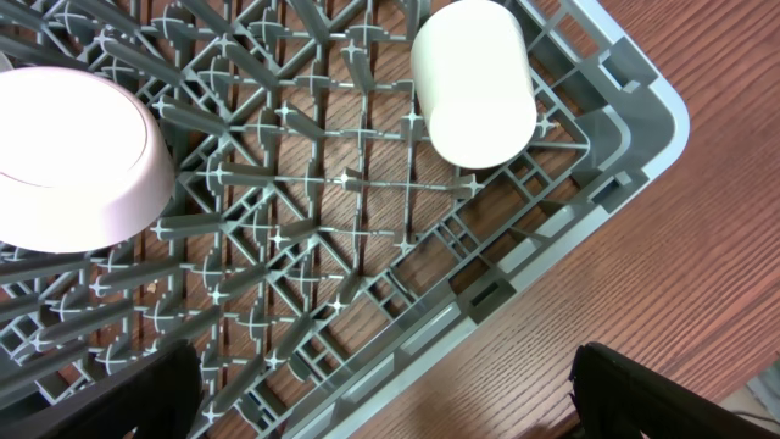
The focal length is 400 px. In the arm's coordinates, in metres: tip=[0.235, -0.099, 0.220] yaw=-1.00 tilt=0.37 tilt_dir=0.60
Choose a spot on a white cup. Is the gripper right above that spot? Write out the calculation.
White cup: pixel (85, 159)
Where the gripper would land: (391, 244)
Error right in the picture ≈ -0.179 m
Error up in the picture ≈ 0.060 m
Picture right, in the arm's axes = (cos(yaw), sin(yaw)) = (cos(-1.00), sin(-1.00)) = (0.540, -0.841)
Picture up, in the arm's axes = (-sin(yaw), cos(yaw)) = (0.841, 0.540)
Move = error right · picture right + error up · picture up = -0.179 · (0.540, -0.841) + 0.060 · (0.841, 0.540) = (-0.046, 0.183) m
New position = tip + move = (0.235, -0.099) + (-0.046, 0.183) = (0.189, 0.084) m
Distance to move = √((-0.046)² + 0.183²) = 0.189 m
Lined up (within 0.02 m)? 0.189 ≥ 0.02, so no
